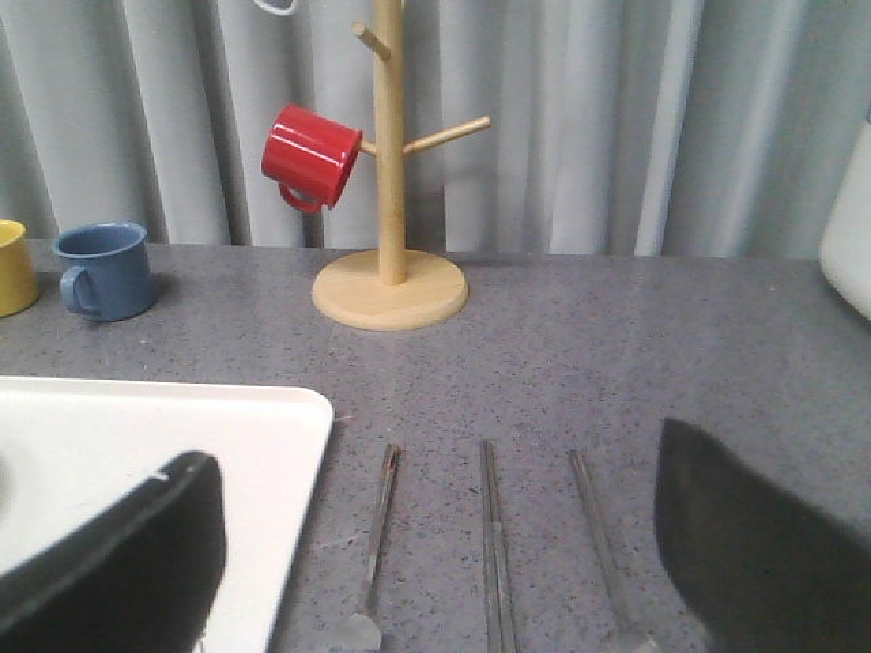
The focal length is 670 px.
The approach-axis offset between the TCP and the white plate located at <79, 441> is 29.5 cm.
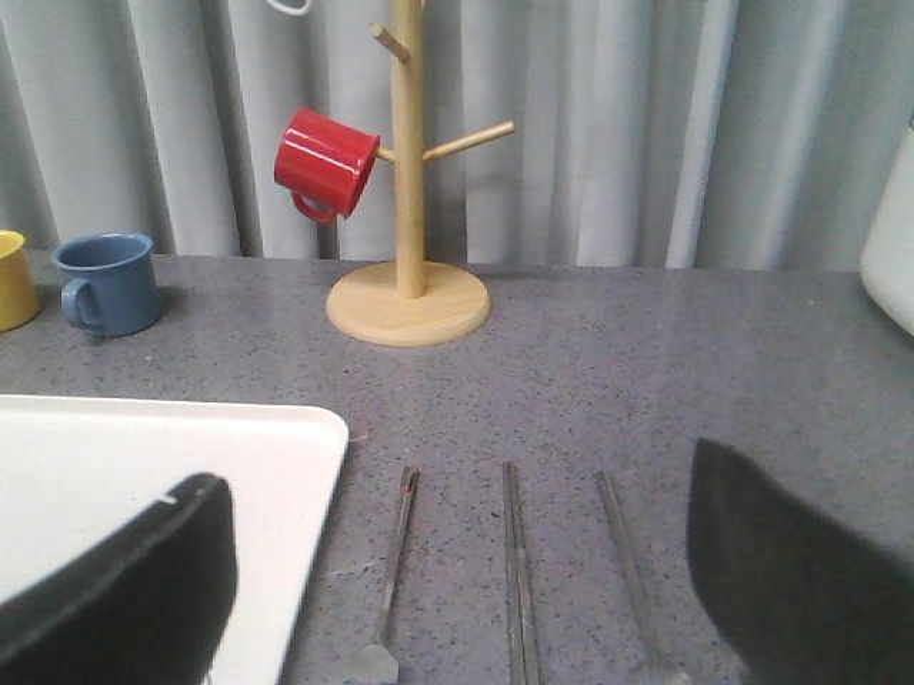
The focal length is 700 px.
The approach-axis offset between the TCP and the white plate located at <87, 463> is 29.4 cm.
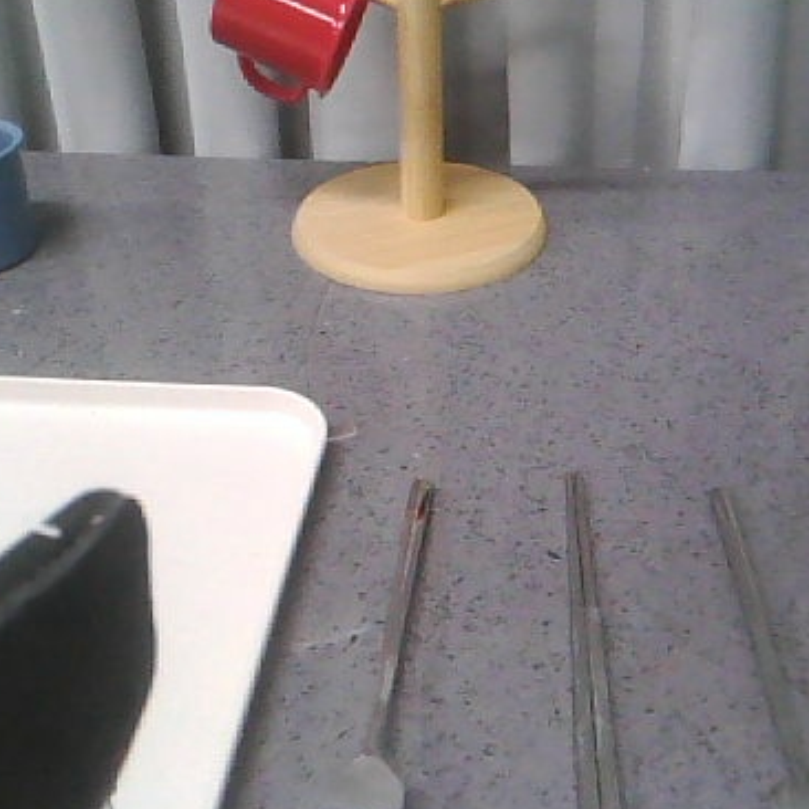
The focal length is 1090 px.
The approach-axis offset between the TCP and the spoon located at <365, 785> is 16.1 cm.
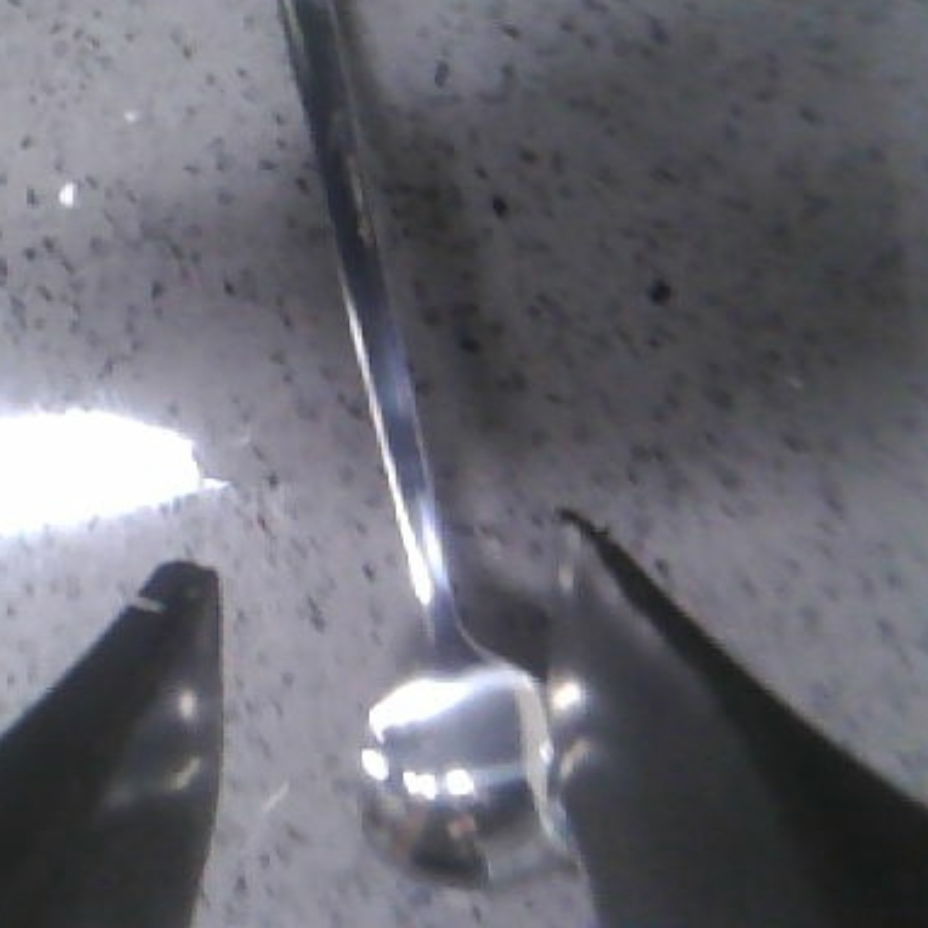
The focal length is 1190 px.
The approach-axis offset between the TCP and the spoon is 5.3 cm.
